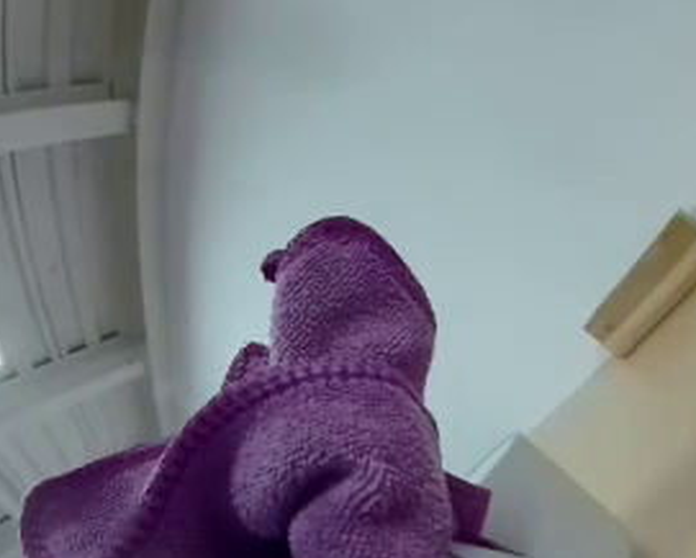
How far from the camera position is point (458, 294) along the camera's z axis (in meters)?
0.859

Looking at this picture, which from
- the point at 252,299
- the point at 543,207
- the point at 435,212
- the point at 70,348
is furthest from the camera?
the point at 70,348

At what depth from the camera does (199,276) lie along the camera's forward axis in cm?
175.5

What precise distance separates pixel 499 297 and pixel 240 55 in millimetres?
1058

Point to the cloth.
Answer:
(342, 482)

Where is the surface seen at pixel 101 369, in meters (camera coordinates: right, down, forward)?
(-1.645, 0.536, 2.342)

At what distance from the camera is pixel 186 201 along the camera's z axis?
163.8cm

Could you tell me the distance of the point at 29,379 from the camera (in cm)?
210.7

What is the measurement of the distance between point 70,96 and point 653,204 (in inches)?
82.14

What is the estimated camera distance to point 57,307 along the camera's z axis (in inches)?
81.73

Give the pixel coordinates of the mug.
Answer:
(558, 513)

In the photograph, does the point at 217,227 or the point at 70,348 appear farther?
the point at 70,348

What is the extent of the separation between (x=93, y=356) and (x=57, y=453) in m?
1.116

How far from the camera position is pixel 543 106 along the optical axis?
0.636 meters

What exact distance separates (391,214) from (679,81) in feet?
2.095

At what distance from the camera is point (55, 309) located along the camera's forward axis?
2075 mm

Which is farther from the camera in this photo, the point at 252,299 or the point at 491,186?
the point at 252,299

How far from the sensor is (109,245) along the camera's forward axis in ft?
6.994

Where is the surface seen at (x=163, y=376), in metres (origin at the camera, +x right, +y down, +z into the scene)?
(-1.262, 0.621, 2.476)
